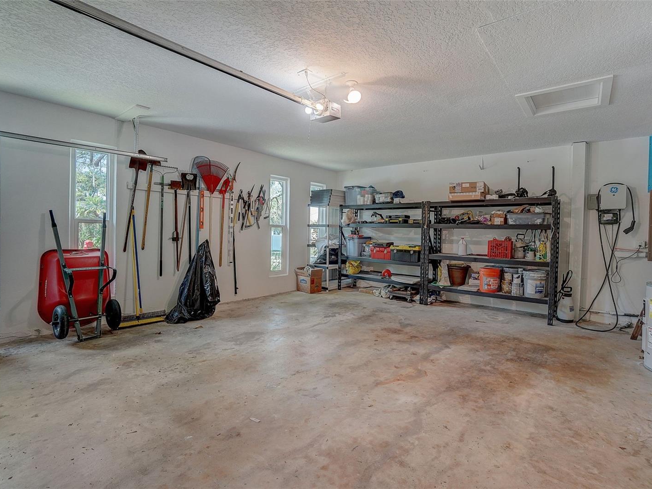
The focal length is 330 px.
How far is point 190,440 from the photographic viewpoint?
78.5 inches

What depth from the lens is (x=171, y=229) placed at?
4905 millimetres

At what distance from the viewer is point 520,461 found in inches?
70.0

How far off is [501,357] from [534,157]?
3.65 metres

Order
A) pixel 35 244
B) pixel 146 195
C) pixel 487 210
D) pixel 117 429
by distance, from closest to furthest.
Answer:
pixel 117 429, pixel 35 244, pixel 146 195, pixel 487 210

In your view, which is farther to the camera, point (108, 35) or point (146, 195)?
point (146, 195)

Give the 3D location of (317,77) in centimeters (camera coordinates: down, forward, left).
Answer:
(-153, 298, 7)

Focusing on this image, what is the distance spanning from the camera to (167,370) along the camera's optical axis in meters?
2.95

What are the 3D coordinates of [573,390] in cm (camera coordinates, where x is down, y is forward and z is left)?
(119, 256, -202)

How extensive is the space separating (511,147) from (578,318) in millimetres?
2827

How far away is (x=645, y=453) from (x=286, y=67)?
145 inches

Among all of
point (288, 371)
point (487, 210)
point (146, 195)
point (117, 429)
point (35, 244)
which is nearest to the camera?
point (117, 429)

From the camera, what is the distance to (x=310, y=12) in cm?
208

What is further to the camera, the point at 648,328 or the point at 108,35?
the point at 648,328

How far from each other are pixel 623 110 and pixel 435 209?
2.95m

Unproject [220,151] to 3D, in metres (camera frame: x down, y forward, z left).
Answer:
(-1.54, 5.45, 1.73)

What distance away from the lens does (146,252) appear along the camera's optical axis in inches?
184

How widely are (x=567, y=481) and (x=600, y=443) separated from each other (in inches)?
20.7

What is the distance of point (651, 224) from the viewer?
3.88m

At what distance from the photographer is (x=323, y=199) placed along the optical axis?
677 cm

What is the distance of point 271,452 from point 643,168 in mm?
5796

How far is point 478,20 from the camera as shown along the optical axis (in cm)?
209
